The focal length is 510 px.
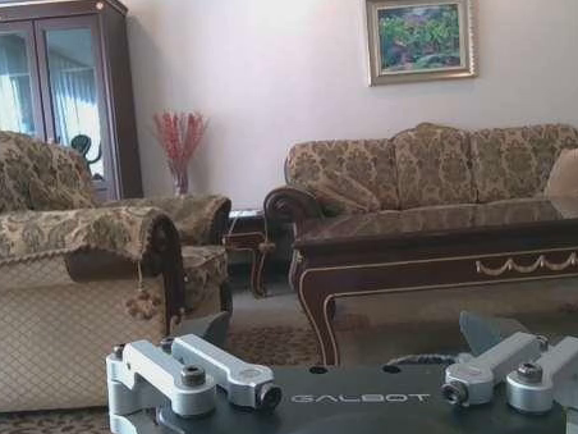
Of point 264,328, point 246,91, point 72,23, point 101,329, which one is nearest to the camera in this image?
point 101,329

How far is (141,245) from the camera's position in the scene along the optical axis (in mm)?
1456

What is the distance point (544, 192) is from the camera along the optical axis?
3.351 metres

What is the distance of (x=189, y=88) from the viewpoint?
3.860 meters

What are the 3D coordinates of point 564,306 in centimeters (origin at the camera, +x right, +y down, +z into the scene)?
(132.6, 43.2, 234.9)

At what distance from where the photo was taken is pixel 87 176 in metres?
2.458

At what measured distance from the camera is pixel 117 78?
3.573 metres

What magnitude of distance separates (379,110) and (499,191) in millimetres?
1067

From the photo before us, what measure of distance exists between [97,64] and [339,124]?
5.739ft

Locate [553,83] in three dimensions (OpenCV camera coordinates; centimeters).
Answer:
(199.5, -100.5, 366.1)

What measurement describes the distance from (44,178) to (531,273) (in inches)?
74.38

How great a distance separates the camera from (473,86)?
3712mm

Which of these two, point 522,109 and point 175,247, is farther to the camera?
point 522,109

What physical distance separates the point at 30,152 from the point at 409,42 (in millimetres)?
2754

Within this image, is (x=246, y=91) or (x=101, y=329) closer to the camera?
(x=101, y=329)

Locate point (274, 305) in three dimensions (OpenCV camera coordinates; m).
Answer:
(-0.081, 0.508, 2.925)

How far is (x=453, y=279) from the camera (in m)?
1.707

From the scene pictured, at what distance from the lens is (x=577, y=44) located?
3621 millimetres

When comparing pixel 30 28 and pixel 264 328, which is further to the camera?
pixel 30 28

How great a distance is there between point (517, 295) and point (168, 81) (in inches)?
112.73

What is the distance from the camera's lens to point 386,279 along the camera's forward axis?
5.647 feet

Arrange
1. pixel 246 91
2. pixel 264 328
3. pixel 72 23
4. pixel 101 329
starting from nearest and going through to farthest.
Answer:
pixel 101 329, pixel 264 328, pixel 72 23, pixel 246 91

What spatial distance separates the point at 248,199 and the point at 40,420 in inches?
93.97
